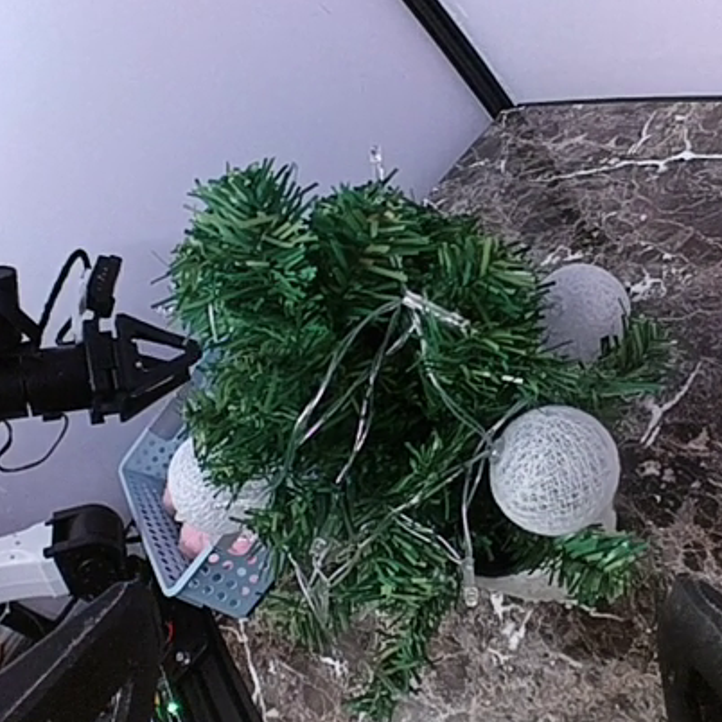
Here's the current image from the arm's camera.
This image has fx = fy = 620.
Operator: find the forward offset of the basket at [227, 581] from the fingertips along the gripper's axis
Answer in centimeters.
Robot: 26.4
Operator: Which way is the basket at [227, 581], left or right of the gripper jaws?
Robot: left
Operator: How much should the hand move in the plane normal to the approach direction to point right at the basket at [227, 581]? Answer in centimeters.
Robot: 15.2 to the left and 31.6 down
